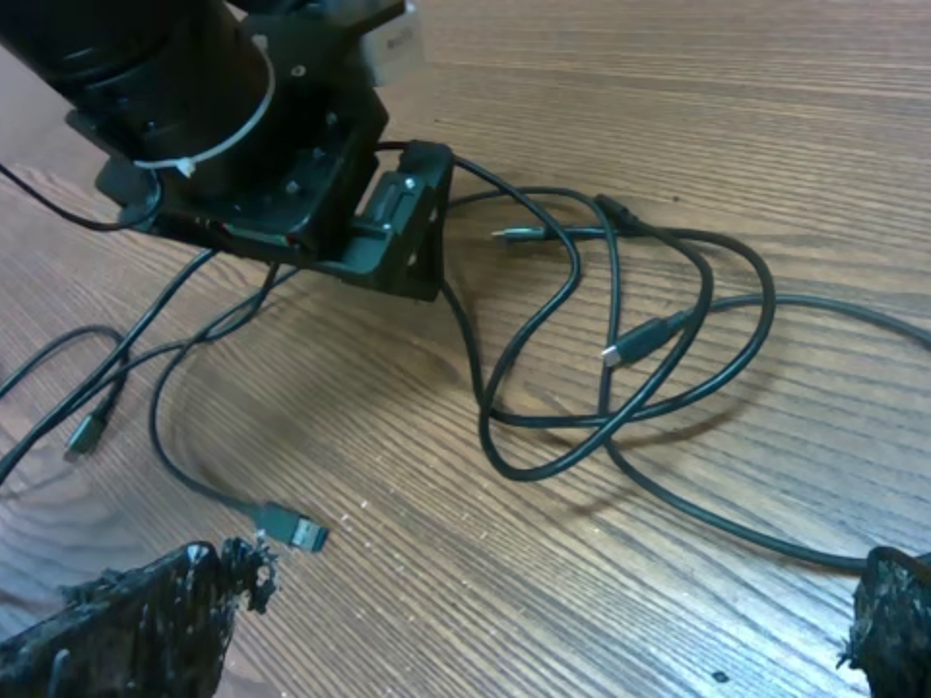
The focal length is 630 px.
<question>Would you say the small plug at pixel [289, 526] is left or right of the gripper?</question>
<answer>left</answer>
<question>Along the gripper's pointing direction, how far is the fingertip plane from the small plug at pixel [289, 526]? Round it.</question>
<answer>16 cm</answer>
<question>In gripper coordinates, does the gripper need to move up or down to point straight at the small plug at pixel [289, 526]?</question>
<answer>down</answer>
